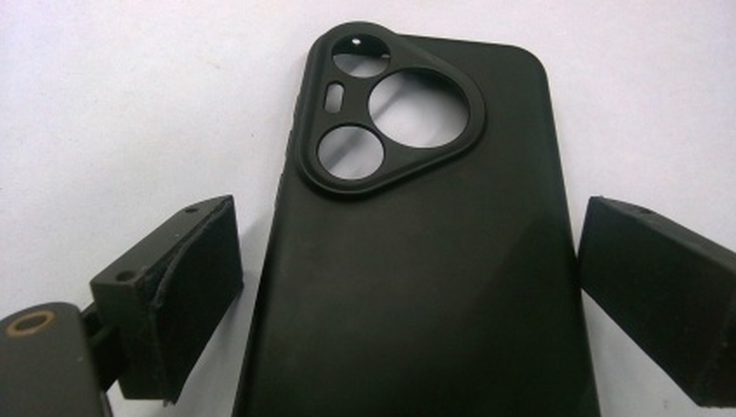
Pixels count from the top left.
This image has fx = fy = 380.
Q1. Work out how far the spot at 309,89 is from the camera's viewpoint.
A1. The depth is 11.1 centimeters.

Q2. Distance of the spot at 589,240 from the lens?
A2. I'd say 8.3 centimeters.

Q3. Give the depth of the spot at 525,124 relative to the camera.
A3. Around 11.0 centimeters.

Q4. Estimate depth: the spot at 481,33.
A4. It's roughly 14.0 centimeters from the lens.

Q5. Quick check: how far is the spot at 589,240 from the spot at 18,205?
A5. 14.9 centimeters or so.

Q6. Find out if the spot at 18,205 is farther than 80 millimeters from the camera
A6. yes

